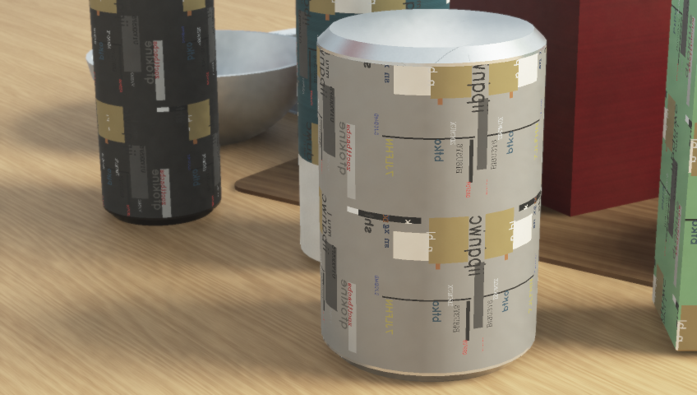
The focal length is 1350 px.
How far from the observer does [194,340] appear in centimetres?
47.0

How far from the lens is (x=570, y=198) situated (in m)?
0.585

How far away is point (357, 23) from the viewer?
0.441 metres

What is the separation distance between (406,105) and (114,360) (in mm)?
136

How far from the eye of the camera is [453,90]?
0.403 meters

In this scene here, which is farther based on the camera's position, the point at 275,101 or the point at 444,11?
the point at 275,101

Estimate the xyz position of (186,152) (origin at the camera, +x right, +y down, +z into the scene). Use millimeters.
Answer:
(-69, -19, 577)

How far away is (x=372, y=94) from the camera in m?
0.409

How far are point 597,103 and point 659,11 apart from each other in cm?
4.9

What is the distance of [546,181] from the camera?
59.7 centimetres

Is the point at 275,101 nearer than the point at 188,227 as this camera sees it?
No

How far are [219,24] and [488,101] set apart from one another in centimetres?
65.3

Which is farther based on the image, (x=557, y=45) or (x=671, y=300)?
(x=557, y=45)

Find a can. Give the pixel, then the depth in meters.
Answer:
(430,190), 0.413 meters

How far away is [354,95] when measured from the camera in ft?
1.356

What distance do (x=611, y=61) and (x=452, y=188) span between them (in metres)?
0.190

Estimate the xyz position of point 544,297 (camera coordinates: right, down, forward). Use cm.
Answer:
(7.4, 3.7, 50.5)

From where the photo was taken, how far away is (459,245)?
41.9cm
